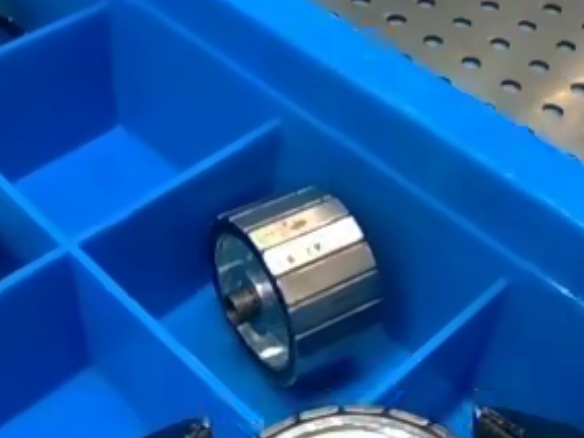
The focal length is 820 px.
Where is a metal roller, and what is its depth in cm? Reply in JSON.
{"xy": [294, 257], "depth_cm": 14.7}
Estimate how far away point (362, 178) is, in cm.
15.3
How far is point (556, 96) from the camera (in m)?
0.243
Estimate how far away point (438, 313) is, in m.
0.153
